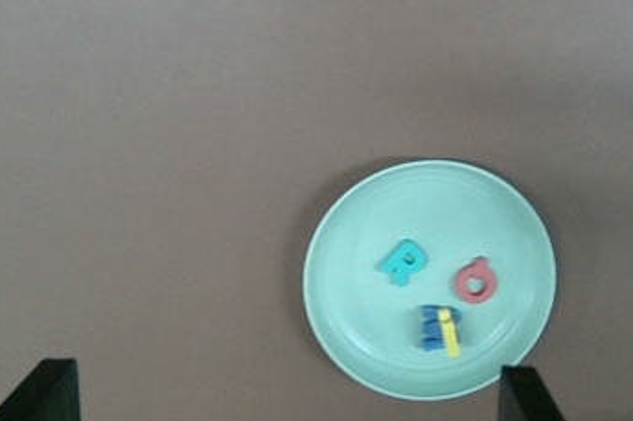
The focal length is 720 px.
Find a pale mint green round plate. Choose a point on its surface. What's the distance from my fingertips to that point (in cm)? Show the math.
Where the fingertips would meet: pixel (290, 402), depth ≈ 16.4 cm
Pale mint green round plate: pixel (453, 208), depth ≈ 57.5 cm
Forward = object depth − fingertip depth = 57.5 − 16.4 = 41.1 cm
Right of the fingertips ≈ 10.6 cm
Down from the fingertips ≈ -0.1 cm
Total distance = √(forward² + right² + down²) = √(41.1² + 10.6² + (-0.1)²) = 42.4 cm
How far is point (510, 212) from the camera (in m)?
0.568
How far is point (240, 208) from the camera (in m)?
0.577
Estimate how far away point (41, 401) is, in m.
0.131
